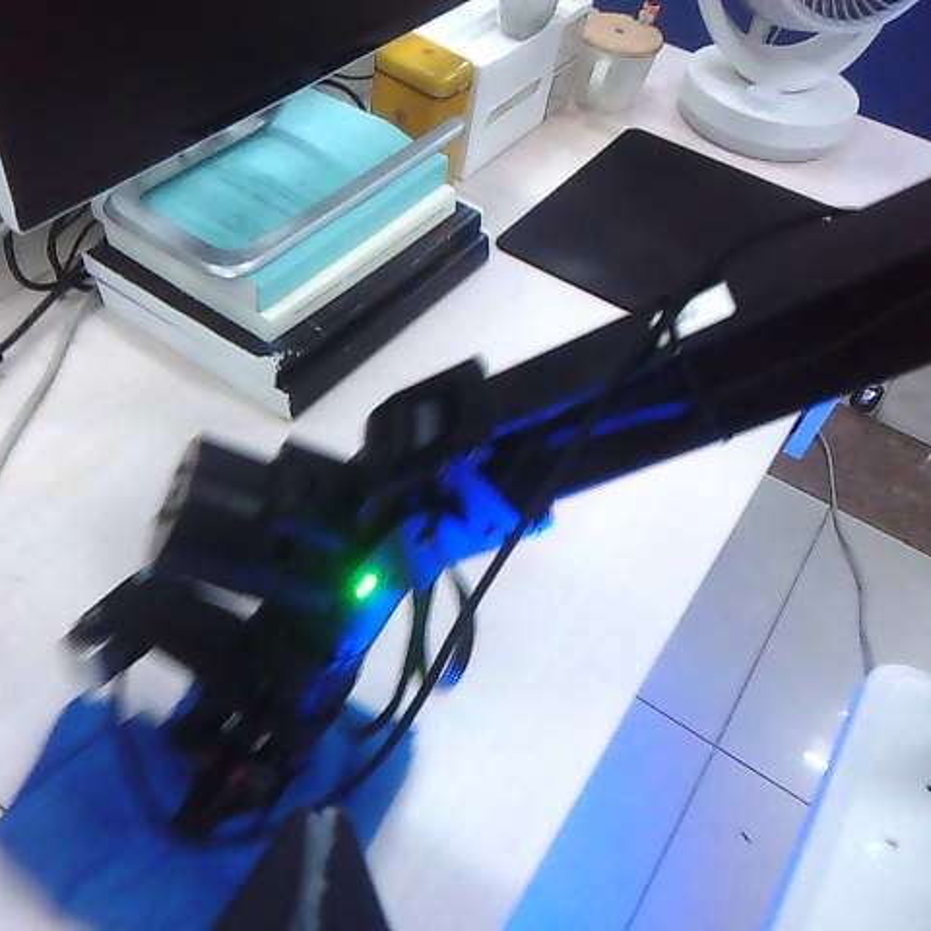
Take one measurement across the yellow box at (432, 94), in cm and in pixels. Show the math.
Actual size ~ 9.5 cm
Opposite edges: (377, 67), (468, 112)
Size in the image = sqrt((468 - 377)**2 + (112 - 67)**2) = 102 px
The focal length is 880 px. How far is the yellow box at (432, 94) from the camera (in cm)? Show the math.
Depth = focal length * actual size / size in the image = 880 * 9.5 / 102 = 82.0 cm
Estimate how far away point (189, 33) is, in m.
0.554
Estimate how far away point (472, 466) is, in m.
0.321
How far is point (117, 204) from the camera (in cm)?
67.6
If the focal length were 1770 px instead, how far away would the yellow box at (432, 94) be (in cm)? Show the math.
Depth = focal length * actual size / size in the image = 1770 * 9.5 / 102 = 164.9 cm
